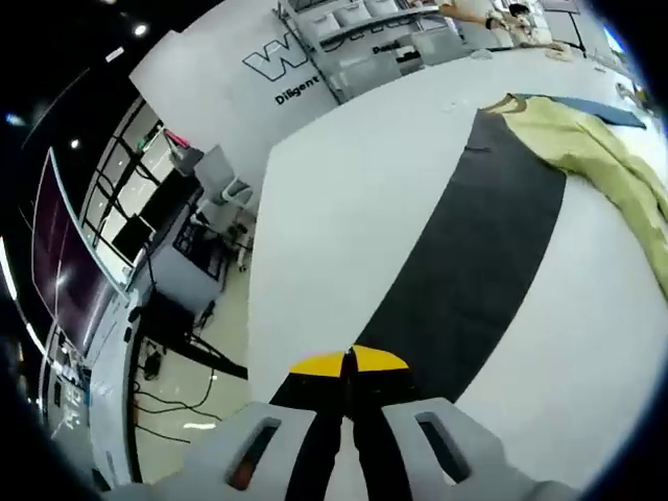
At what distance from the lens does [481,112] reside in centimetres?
28.1

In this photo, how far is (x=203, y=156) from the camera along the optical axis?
183.9 centimetres

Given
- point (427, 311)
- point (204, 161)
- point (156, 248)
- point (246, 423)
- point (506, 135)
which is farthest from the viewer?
point (204, 161)

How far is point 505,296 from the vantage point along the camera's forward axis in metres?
0.128

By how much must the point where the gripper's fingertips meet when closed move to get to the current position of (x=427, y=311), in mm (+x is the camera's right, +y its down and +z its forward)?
(70, -3, 33)

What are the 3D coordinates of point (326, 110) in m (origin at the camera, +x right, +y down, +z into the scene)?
(-0.153, -1.595, 2.170)

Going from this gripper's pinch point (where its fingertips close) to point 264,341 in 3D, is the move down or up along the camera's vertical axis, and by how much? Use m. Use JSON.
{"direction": "down", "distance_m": 0.051}

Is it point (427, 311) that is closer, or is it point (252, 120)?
point (427, 311)

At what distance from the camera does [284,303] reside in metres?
0.242

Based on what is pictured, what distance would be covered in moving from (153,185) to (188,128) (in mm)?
1424

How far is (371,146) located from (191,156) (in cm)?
220.1

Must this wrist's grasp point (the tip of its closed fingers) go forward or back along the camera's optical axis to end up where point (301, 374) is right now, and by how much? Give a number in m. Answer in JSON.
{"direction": "back", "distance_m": 0.046}

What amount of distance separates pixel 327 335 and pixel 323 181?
281 mm

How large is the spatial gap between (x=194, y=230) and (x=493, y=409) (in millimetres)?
2169

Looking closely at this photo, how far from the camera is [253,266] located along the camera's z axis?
0.326 m

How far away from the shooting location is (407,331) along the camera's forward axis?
0.156m

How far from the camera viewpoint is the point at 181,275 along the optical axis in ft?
5.081

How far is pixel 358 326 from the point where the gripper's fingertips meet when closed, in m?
0.061

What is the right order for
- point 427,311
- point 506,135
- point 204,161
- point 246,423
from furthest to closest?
point 204,161 > point 506,135 > point 427,311 > point 246,423

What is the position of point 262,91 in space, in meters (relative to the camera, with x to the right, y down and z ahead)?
(-0.838, -1.723, 1.850)

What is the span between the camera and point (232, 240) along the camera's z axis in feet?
6.791

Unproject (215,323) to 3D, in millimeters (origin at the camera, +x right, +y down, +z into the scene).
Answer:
(-1070, 632, 1623)

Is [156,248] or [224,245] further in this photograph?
[224,245]

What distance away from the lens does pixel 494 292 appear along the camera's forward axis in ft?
0.443

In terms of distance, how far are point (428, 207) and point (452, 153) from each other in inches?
4.31

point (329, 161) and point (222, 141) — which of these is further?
point (222, 141)

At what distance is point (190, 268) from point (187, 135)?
58.28 inches
